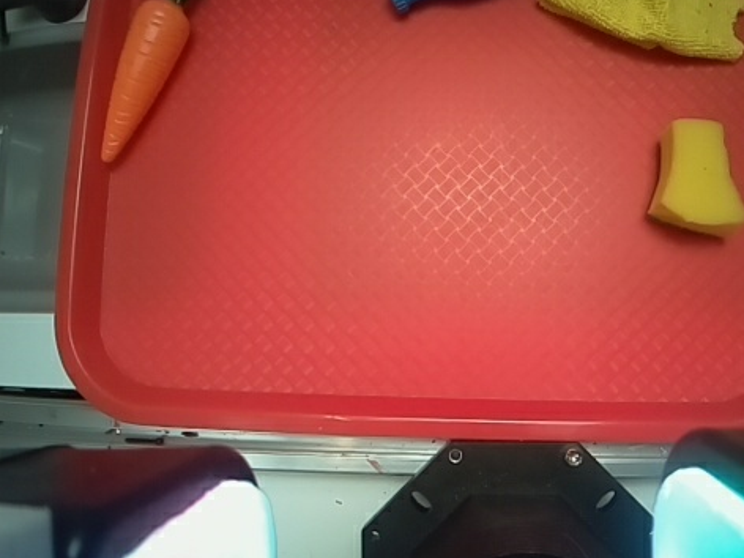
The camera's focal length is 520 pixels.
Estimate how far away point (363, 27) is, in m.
0.307
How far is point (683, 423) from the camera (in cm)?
27.6
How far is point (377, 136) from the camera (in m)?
0.303
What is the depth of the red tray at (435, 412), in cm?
30.4
